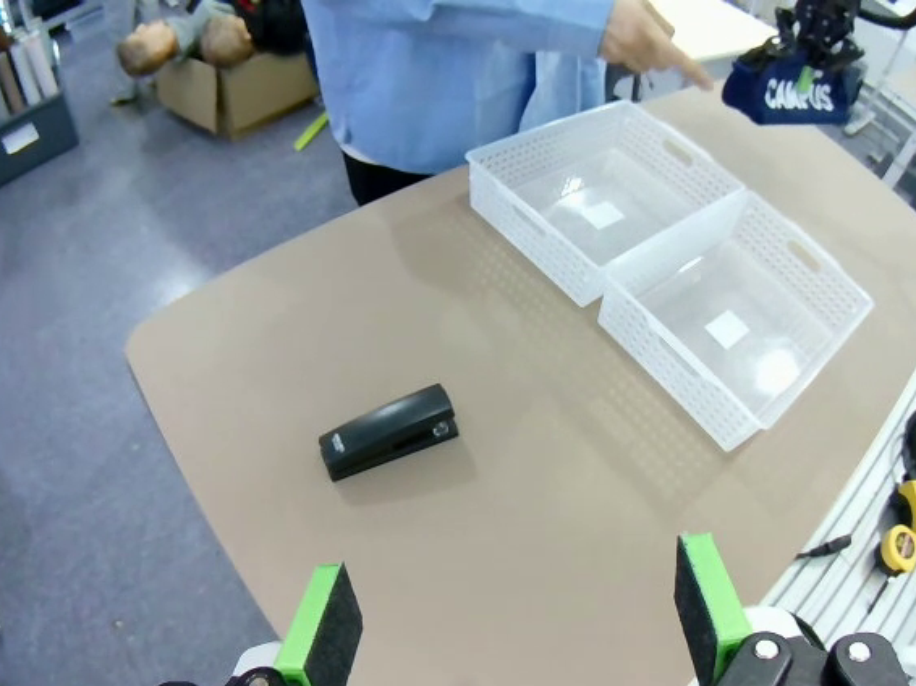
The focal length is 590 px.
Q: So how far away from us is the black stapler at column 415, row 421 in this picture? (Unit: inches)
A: ~18.9 inches
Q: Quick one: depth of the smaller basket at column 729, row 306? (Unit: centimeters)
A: ~64.4 centimeters
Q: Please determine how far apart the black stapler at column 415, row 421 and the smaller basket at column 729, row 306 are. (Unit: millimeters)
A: ~408 millimeters
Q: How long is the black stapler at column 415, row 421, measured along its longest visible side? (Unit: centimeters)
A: ~11.4 centimeters
